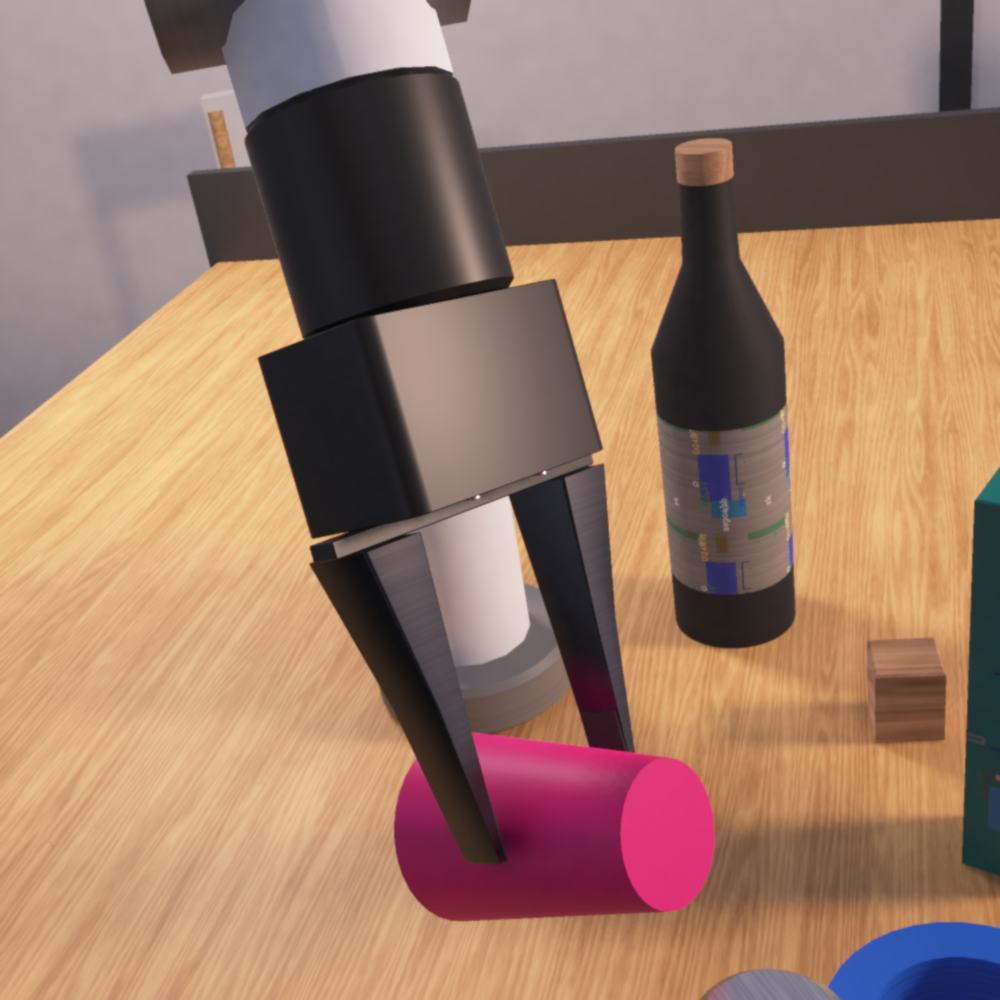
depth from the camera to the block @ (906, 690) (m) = 0.70
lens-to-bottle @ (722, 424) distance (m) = 0.74
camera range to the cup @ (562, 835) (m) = 0.43
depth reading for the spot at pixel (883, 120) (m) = 1.40
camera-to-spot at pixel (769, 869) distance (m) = 0.65
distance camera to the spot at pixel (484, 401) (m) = 0.43
